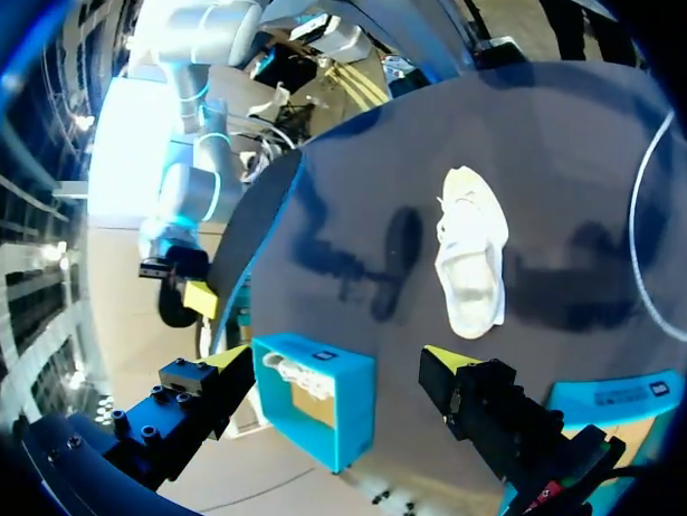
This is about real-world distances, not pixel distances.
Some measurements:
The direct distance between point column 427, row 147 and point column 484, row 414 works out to 51.0 centimeters.
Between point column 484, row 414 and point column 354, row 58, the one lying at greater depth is point column 354, row 58.
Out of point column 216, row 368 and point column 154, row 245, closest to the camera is point column 216, row 368.
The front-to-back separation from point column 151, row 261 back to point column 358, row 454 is 25.3 centimeters.
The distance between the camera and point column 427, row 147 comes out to 44.9 centimeters.
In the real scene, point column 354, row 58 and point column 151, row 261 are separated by 229.2 centimeters, point to point.
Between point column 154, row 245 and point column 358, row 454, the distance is 64.7 centimeters.
